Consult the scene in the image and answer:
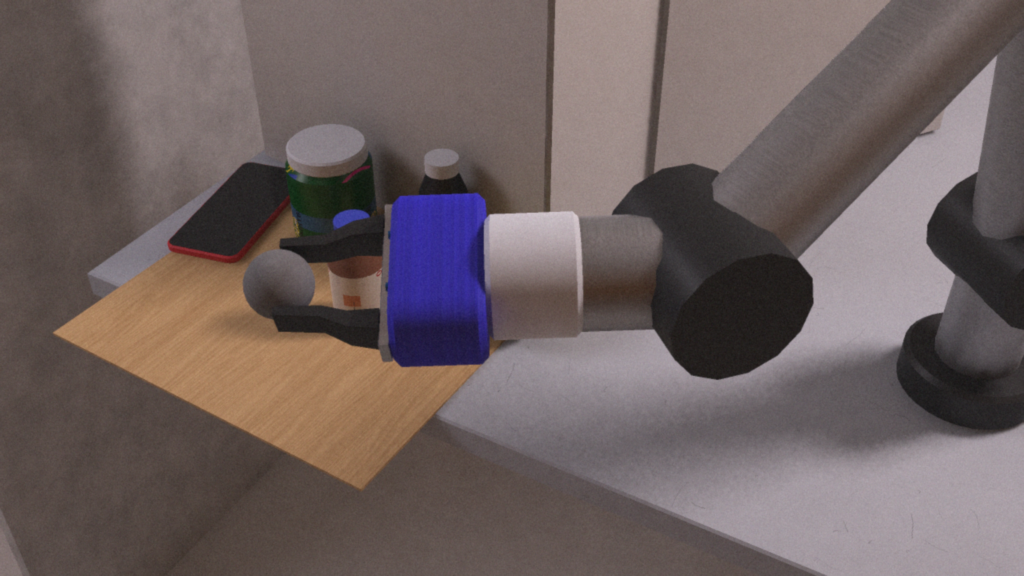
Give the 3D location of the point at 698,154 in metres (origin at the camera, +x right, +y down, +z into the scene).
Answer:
(0.183, -0.131, 1.071)

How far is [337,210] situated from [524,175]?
180 mm

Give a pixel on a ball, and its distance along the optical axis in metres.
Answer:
(278, 282), 0.591 metres

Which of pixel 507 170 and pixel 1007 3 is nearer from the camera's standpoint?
pixel 1007 3

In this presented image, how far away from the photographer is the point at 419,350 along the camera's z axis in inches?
22.75

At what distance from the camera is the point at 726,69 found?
3.353 ft

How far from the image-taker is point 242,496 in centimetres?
193.3

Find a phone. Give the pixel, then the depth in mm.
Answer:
[234,214], 1059 mm

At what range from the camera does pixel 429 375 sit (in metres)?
0.890

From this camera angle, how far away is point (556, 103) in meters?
0.878

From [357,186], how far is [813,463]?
18.13 inches

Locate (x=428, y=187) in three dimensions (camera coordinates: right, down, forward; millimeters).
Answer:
(-73, -87, 947)

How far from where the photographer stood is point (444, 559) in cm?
182.8

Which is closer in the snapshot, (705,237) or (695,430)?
(705,237)

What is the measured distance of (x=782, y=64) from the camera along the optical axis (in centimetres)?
104.8

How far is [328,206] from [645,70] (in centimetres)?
31.1

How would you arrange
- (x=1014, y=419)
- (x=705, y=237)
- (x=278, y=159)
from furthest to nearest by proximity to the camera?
(x=278, y=159), (x=1014, y=419), (x=705, y=237)

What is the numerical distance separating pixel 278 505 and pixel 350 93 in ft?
3.593

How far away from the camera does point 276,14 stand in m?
1.031
